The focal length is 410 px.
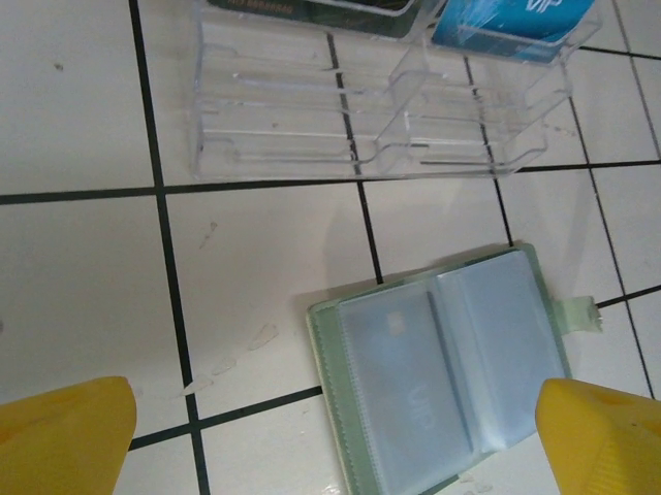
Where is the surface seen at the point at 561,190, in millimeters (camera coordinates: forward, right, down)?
(284, 163, -42)

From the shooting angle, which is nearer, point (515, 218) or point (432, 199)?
point (432, 199)

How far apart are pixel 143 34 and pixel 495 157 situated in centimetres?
21.1

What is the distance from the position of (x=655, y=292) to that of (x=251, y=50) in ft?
1.092

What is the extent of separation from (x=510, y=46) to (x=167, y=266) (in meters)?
0.201

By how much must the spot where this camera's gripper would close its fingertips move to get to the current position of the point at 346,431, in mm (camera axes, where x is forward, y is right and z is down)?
(90, 7, 48)

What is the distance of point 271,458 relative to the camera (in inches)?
6.85

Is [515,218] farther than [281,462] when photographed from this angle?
Yes

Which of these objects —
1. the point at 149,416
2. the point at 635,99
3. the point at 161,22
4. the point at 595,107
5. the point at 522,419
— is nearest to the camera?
the point at 149,416

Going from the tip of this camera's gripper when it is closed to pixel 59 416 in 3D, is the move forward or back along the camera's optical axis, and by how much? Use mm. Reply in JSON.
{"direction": "back", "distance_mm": 22}

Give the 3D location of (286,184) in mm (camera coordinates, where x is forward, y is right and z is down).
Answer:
(201, -21, -32)

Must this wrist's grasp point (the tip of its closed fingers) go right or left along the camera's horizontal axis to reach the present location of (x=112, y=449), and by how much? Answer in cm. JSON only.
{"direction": "left", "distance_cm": 4.7}

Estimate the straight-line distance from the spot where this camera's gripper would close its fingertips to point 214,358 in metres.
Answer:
0.094

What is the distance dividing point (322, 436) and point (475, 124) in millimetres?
207

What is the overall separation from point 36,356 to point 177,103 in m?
0.119

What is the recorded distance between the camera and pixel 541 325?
0.788 feet

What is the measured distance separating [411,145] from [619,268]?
7.46 inches

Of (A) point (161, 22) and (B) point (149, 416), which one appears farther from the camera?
(A) point (161, 22)

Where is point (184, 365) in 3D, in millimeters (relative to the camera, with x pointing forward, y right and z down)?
(167, -59, 48)

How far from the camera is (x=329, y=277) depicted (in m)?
0.201

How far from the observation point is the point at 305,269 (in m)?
0.196

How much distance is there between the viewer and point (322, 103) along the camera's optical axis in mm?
217

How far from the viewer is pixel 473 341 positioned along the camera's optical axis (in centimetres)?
21.6

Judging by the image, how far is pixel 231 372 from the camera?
0.174 m

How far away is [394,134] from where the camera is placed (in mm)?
232

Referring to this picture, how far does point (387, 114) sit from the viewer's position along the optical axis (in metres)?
0.233

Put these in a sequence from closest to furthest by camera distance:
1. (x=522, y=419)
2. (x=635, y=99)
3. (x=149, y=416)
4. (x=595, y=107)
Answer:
(x=149, y=416)
(x=522, y=419)
(x=595, y=107)
(x=635, y=99)
